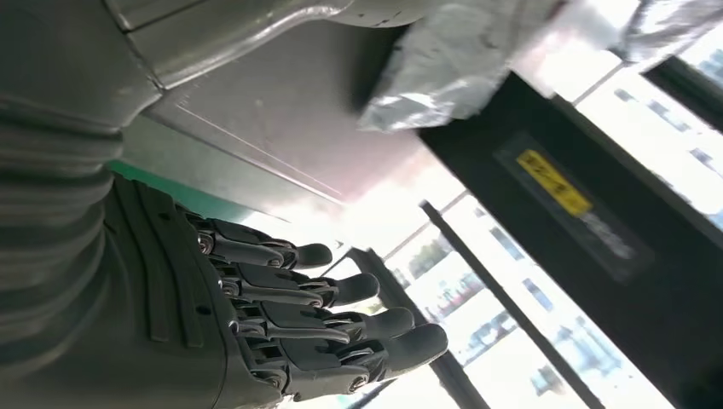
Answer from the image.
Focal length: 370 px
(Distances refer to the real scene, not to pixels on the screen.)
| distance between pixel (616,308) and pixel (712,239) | 10.8 centimeters |
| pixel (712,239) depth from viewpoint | 35.0 centimeters |
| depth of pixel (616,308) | 36.6 centimeters |
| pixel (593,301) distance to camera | 37.4 centimeters |
